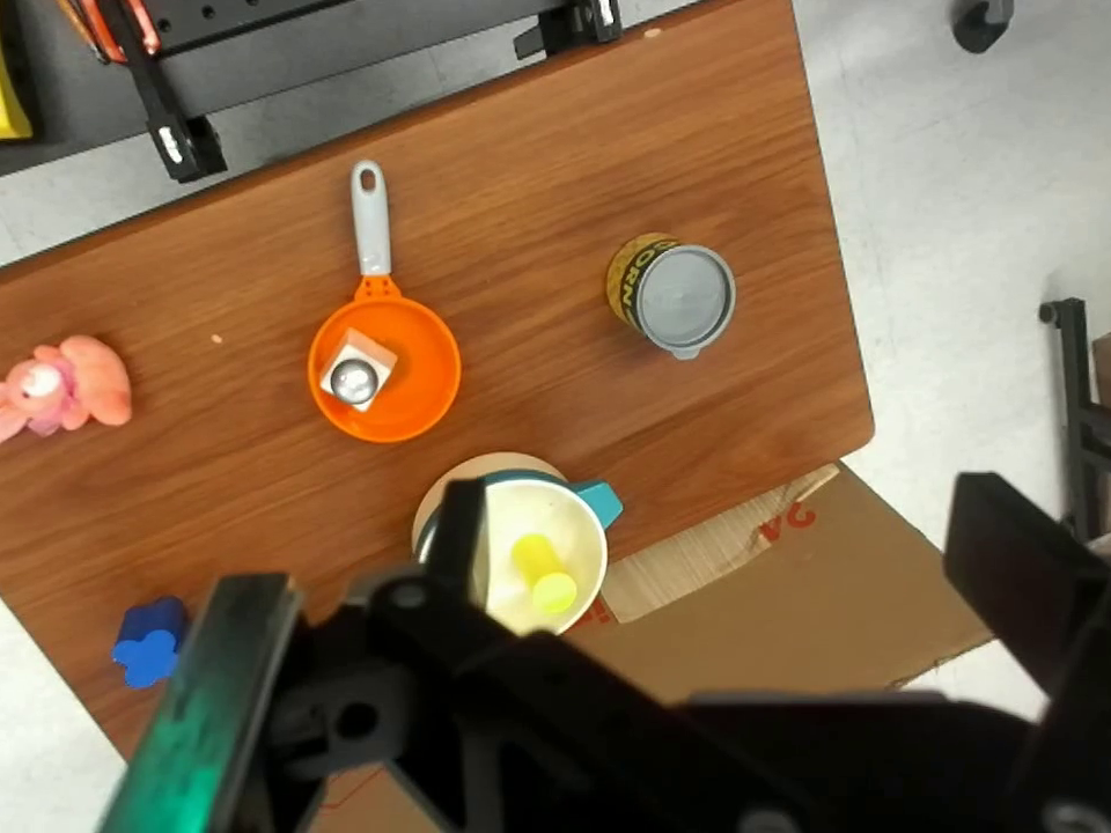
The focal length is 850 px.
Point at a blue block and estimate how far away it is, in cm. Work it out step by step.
Location: (151, 641)
Edge pixels: (133, 687), (162, 597)
Size in the image = √((162 − 133)² + (687 − 597)²) = 95 px
Real size ≈ 5.5 cm
Depth = focal length × real size ÷ size in the image = 850 × 5.5 ÷ 95 = 49.2 cm
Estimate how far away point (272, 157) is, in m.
1.143
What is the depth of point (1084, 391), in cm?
153.6
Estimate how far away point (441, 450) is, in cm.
56.0
